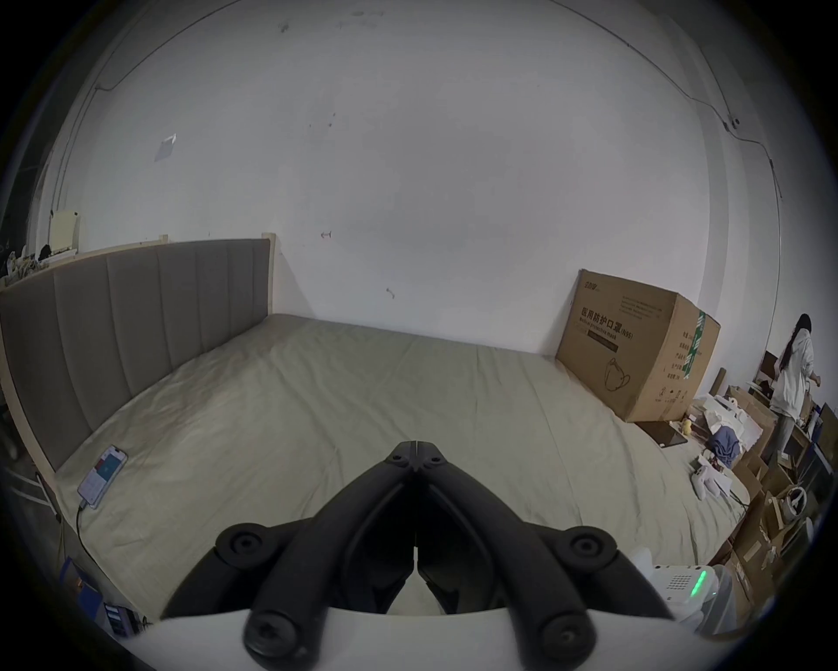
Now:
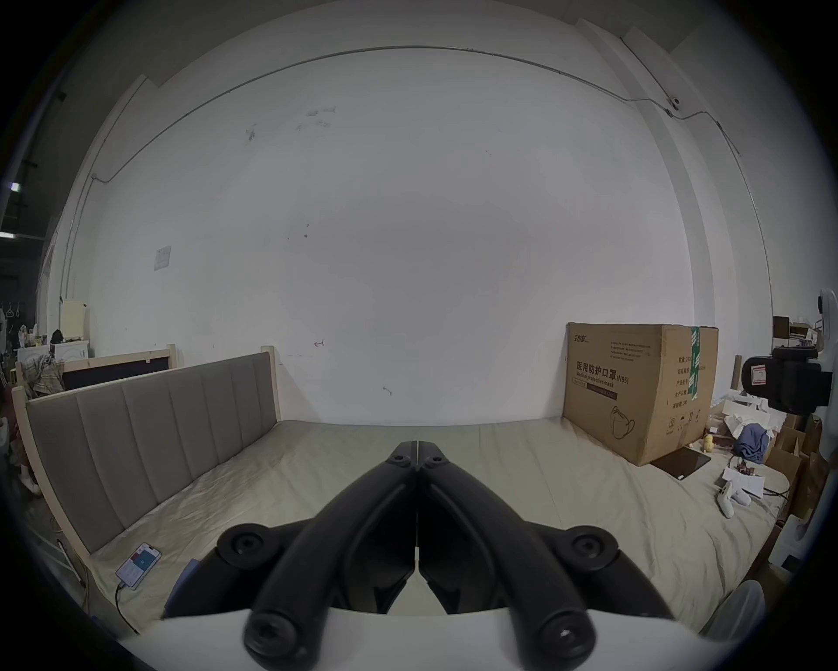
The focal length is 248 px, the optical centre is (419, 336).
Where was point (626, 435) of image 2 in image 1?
[618, 389]
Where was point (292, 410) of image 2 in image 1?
[285, 303]
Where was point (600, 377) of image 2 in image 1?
[604, 327]
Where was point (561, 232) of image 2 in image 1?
[594, 181]
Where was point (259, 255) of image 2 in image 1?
[274, 140]
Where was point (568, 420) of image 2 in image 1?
[561, 362]
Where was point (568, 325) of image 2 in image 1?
[581, 271]
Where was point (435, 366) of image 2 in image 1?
[444, 276]
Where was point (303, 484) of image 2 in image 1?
[294, 375]
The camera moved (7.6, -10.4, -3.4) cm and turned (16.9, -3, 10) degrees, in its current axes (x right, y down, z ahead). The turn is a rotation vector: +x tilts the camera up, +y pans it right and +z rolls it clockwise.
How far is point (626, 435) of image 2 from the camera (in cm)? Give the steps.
Match in image 1: (618, 389)
Lens distortion: too large to triangulate
Depth by eye ≈ 66.6 cm
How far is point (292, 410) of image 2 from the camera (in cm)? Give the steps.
Match in image 1: (285, 303)
Lens distortion: too large to triangulate
Depth by eye ≈ 115.4 cm
